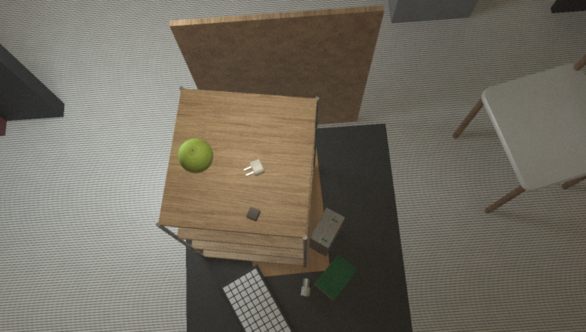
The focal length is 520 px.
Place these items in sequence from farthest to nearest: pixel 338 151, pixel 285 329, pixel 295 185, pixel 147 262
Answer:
pixel 147 262 → pixel 338 151 → pixel 285 329 → pixel 295 185

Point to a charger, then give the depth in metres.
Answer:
(256,168), 1.103 metres

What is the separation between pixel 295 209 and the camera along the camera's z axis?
109.3 centimetres

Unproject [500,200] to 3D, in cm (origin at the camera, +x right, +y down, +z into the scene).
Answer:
(86.5, 14.3, 217.1)

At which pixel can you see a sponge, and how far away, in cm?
(336,277), 152.0 cm

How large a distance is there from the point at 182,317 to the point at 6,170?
110.8 centimetres

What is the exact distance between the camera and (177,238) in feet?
4.088

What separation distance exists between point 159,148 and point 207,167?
58.05 inches

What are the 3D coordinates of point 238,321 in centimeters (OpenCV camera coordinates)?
(-15.7, 44.9, 150.8)

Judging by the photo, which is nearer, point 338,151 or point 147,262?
point 338,151

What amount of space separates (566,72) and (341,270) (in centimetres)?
127.1

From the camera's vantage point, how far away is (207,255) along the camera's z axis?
156.7 cm

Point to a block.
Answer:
(253,214)

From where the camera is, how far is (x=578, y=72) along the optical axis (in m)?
2.056

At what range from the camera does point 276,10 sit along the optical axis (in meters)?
2.704

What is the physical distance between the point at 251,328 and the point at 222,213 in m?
0.548

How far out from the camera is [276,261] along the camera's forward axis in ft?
5.108

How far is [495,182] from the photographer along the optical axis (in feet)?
7.886

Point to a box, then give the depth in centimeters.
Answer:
[326, 232], 142.1 centimeters

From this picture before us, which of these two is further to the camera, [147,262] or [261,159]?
[147,262]

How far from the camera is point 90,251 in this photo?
2.351 meters
